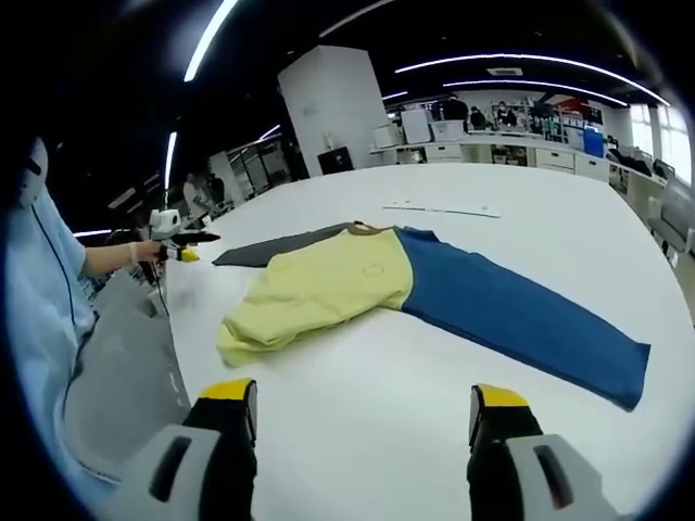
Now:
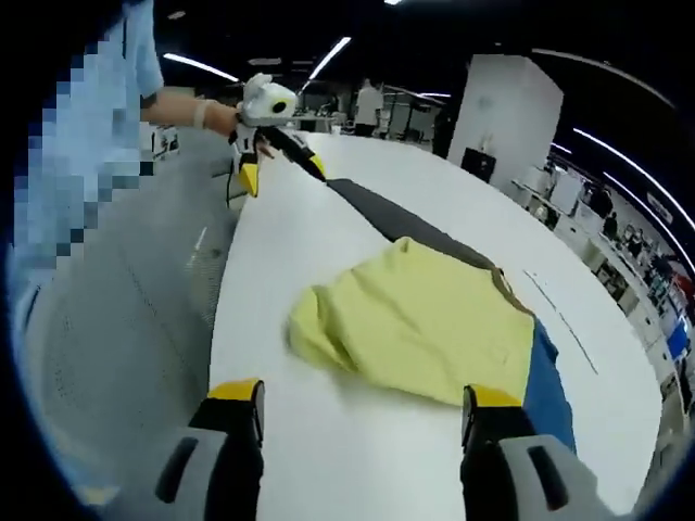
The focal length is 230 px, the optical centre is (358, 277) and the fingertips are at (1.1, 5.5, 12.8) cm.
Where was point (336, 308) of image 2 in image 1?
[236, 321]
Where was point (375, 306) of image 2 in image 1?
[266, 306]
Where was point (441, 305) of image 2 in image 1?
[309, 275]
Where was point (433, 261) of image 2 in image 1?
[297, 256]
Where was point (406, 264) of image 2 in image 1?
[277, 271]
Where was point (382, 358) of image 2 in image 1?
[280, 328]
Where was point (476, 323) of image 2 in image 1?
[343, 266]
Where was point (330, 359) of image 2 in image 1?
[250, 351]
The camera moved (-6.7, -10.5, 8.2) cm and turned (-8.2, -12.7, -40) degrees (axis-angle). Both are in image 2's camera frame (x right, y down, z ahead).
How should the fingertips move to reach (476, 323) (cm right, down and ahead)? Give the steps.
Same point in image 1: (343, 266)
Lens distortion: too large to triangulate
Depth by eye: about 25.5 cm
Right of the camera: about 14.6 cm
Down from the camera: about 5.8 cm
From the fingertips = (right, down, depth) - fingertips = (14.6, 5.8, 25.5) - (1.1, 5.5, 12.8) = (13.5, 0.3, 12.7) cm
If I closed now, would that point be between the fingertips? no
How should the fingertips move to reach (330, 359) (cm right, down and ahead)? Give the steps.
Same point in image 1: (250, 351)
Lens distortion: large, but it has little effect on this depth
Without the rotation = (250, 351) rotated by (8.2, 12.7, 40) degrees = (296, 252)
Shift in y = 252 - 359 = -107 px
Pixels from centre = 252 - 277 = -25 px
Depth = (focal length * move down - pixels from centre * move ahead) / shift = (230 * (-10.5) - (-25) * 8.2) / (-107) = (-2415 - (-205)) / (-107) = -2210 / (-107) = 20.7 cm
Right of the camera: about -2.7 cm
Down from the camera: about 7.8 cm
From the fingertips = (right, down, depth) - fingertips = (-2.7, 7.8, 20.7) - (1.1, 5.5, 12.8) = (-3.8, 2.3, 7.9) cm
If I closed now, would that point be between the fingertips? no
